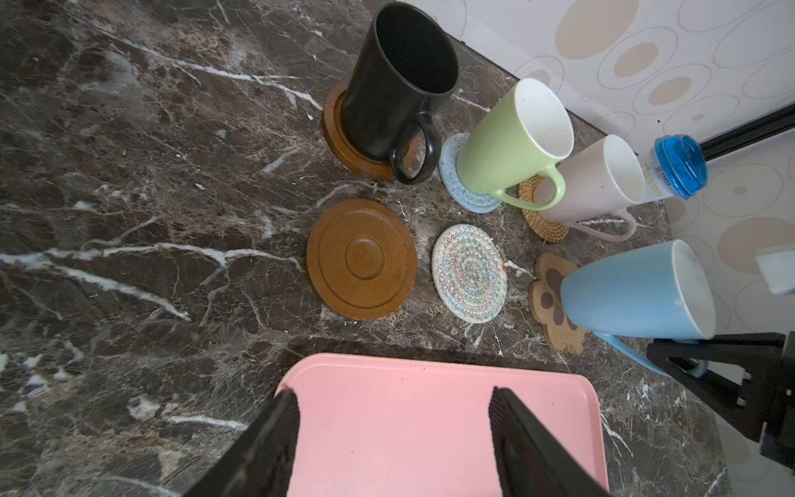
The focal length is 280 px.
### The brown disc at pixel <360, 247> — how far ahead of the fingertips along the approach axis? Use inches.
6.9 in forward.

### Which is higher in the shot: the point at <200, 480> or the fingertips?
In the shot, the fingertips appear higher than the point at <200, 480>.

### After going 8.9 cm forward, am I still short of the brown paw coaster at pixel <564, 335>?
Yes.

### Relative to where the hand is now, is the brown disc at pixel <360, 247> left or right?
I'm going with left.

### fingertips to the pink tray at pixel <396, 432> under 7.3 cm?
No.

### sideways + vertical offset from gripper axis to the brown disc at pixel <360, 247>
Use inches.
The in-plane displacement from the gripper axis to the brown disc at pixel <360, 247> amounts to 1.2 in left and 1.2 in down.

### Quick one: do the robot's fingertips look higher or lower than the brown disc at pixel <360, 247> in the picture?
In the picture, the robot's fingertips appear lower than the brown disc at pixel <360, 247>.

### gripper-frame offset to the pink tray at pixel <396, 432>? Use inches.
In the end effector's own frame, reaching the pink tray at pixel <396, 432> takes a move of 0.1 in right, 6.1 in down and 3.4 in forward.

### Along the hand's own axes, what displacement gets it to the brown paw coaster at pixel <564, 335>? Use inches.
It's 8.7 in right, 6.7 in down and 8.3 in forward.

